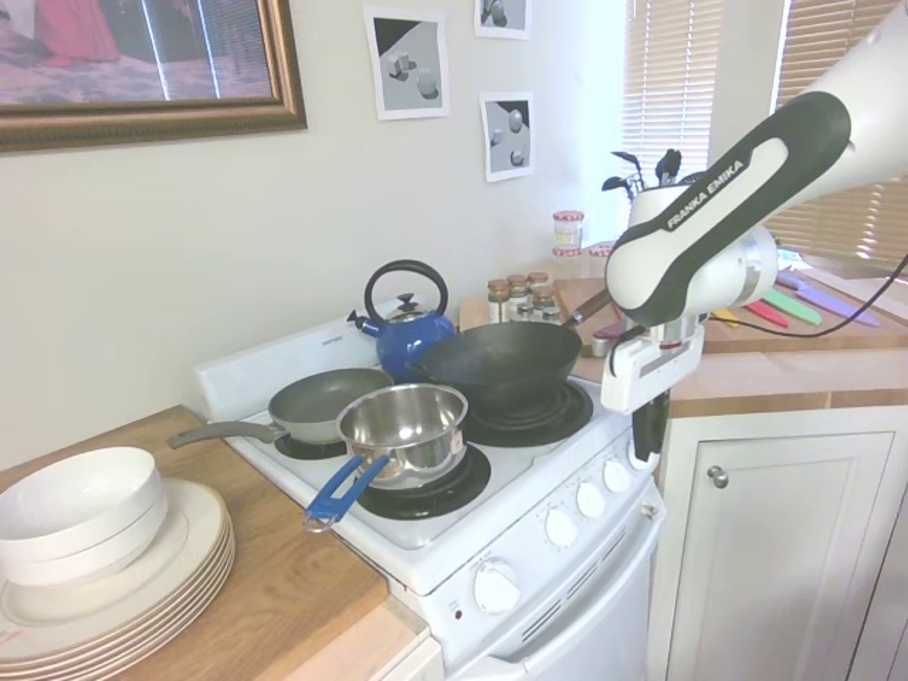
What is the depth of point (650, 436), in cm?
72.1
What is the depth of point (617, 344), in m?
0.636
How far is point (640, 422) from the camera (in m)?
0.713
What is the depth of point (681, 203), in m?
0.488
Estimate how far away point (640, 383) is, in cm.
65.9
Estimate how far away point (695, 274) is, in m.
0.505
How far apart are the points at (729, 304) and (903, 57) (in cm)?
25.0
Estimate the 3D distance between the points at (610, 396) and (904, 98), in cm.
38.2
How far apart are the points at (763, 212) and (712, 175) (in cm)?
5.3
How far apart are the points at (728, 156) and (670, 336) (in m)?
0.256
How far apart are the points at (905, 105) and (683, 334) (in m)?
0.329
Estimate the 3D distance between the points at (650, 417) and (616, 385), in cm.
10.1
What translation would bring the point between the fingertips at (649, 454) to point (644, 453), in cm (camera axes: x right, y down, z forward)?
-1.4, -0.7, -2.4
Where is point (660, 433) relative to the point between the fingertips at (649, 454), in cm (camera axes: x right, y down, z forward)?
1.4, -2.9, -0.4
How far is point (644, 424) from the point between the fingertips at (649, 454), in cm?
6.8
